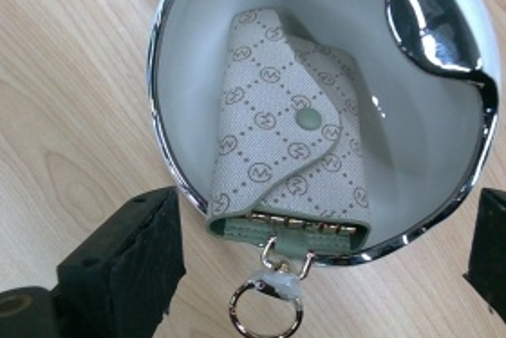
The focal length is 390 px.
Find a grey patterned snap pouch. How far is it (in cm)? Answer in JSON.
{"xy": [288, 206], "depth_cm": 14.1}
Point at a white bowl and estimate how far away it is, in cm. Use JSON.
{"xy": [403, 17], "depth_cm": 11.7}
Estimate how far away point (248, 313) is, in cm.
22.9
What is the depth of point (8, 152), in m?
0.20
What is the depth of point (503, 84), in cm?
25.6
